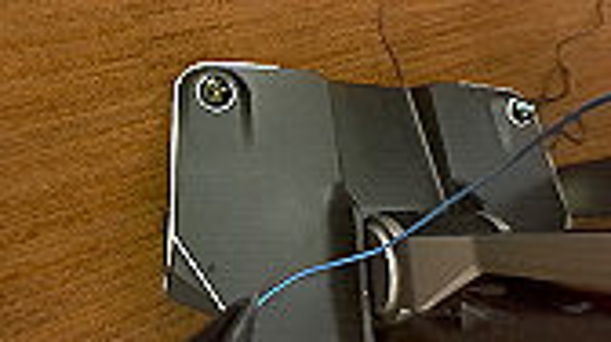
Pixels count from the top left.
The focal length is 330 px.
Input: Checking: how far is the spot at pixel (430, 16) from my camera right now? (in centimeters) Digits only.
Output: 77.6
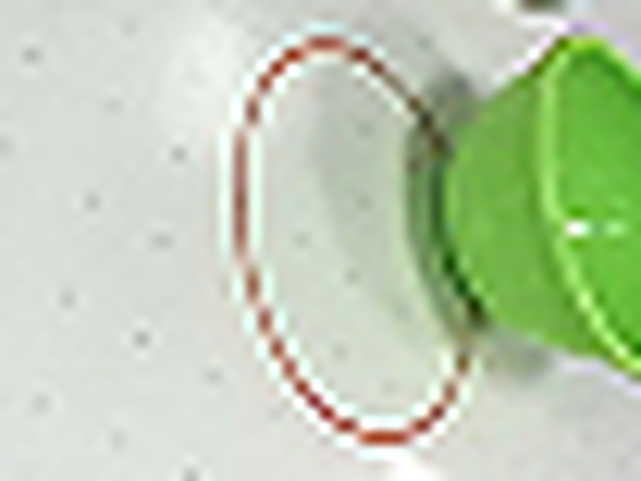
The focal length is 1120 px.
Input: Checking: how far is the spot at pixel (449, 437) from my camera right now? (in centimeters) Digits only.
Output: 37.0
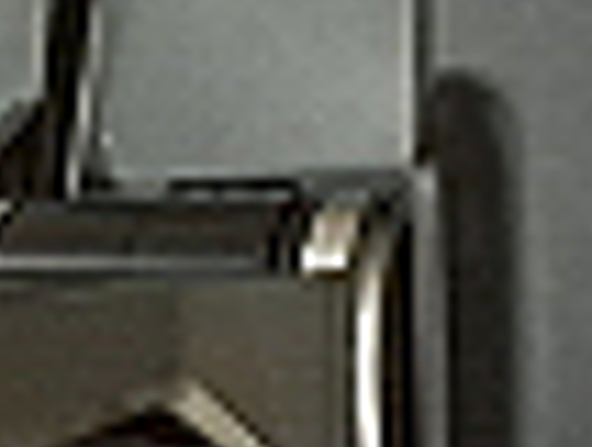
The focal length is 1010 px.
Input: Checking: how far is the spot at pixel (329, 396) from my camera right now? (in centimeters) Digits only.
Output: 32.6
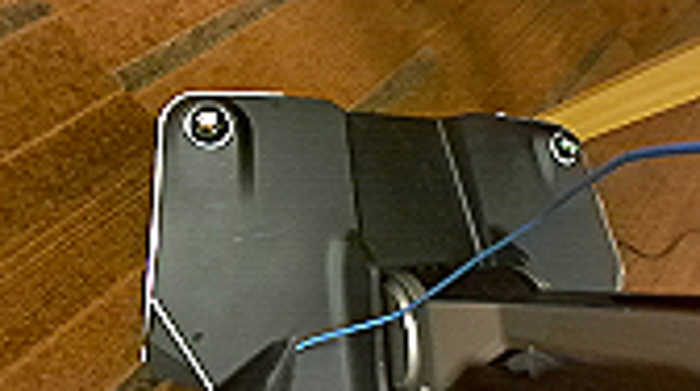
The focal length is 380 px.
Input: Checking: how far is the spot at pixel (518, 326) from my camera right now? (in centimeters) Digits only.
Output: 26.3
